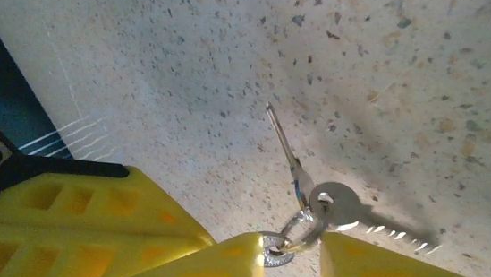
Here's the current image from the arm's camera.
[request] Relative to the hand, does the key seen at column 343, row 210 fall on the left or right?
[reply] right
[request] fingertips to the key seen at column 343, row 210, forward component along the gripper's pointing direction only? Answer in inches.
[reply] 0.9
